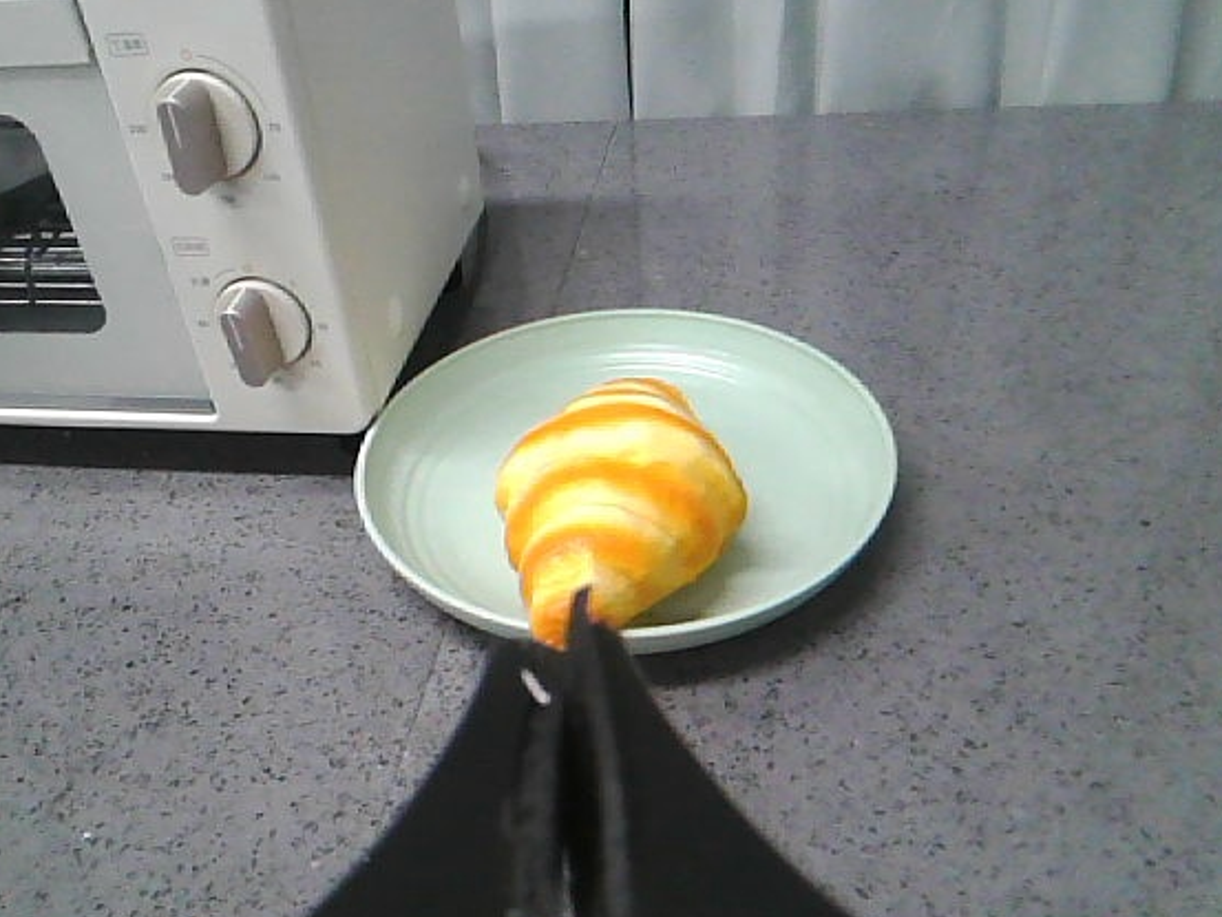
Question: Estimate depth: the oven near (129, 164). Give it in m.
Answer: Maybe 0.371 m.

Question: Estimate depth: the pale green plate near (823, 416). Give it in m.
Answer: Maybe 0.425 m.

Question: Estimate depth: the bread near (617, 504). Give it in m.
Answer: Maybe 0.327 m.

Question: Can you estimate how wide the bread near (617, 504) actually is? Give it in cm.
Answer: I'd put it at 7.9 cm.

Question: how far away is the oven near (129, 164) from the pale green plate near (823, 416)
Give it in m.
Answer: 0.269 m

